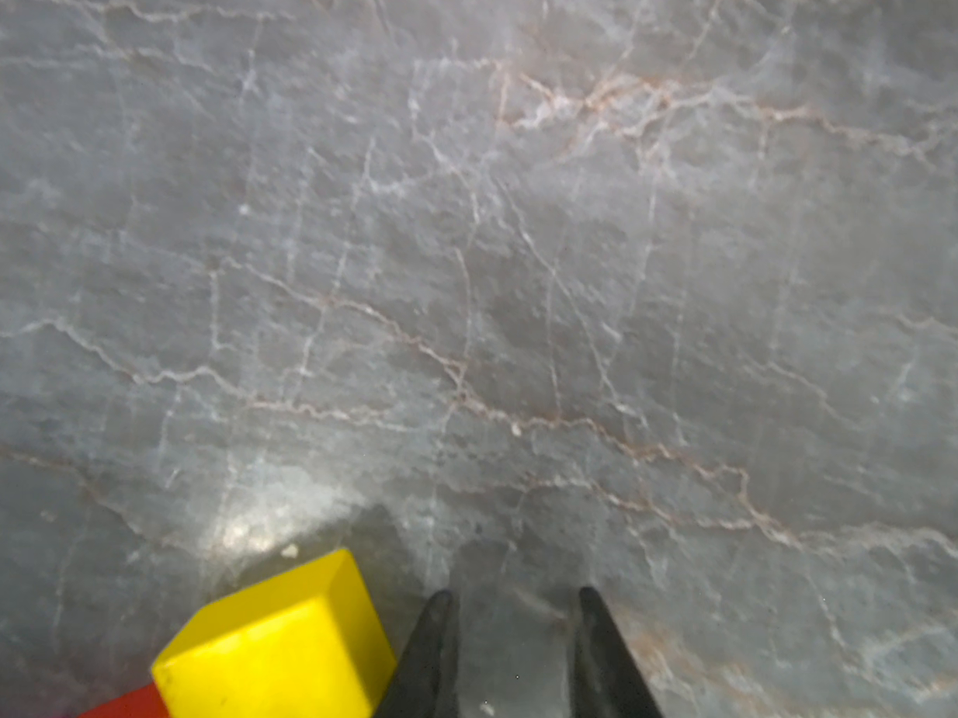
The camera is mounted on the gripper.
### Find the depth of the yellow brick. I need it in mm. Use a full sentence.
The distance between the lens and the yellow brick is 82 millimeters.

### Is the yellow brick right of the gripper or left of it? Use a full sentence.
The side of the gripper that the yellow brick is on is the left.

